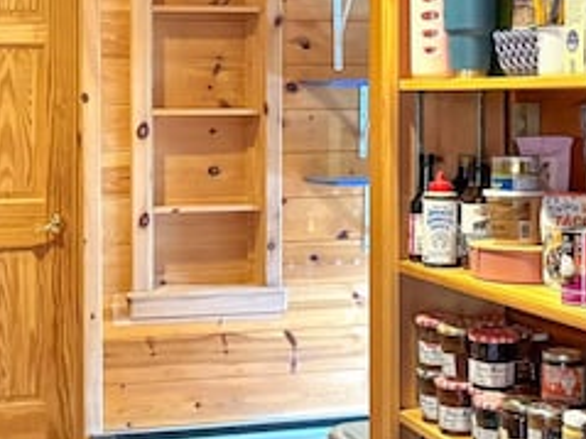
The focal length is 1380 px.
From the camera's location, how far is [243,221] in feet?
17.9

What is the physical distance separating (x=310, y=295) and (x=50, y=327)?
100 centimetres

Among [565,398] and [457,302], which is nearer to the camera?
[565,398]

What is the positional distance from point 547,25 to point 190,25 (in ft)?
10.8

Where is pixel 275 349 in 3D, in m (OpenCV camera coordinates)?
(-0.06, 0.50, 5.37)

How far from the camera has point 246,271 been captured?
17.9 feet

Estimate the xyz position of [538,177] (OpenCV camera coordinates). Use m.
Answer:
(0.42, -0.07, 2.34)

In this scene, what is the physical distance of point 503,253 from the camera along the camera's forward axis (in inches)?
89.3

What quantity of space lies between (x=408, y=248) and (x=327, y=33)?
9.63 ft

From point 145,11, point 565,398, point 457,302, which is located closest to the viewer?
point 565,398

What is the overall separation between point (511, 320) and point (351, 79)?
2.92 m

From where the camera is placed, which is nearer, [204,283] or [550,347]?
[550,347]

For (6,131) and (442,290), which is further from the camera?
(6,131)

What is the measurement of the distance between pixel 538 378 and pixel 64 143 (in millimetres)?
3227

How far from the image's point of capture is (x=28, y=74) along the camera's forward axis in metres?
5.26

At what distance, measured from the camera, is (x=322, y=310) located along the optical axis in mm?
5465

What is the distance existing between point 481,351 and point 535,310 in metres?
0.31

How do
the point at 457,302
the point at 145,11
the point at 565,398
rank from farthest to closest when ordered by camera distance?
1. the point at 145,11
2. the point at 457,302
3. the point at 565,398

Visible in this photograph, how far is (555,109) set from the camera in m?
2.54

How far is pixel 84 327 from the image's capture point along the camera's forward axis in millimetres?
5201

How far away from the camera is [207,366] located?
530 cm

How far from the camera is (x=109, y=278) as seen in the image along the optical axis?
5.29m

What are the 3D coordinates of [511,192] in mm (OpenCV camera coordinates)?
(369, -45, 2321)
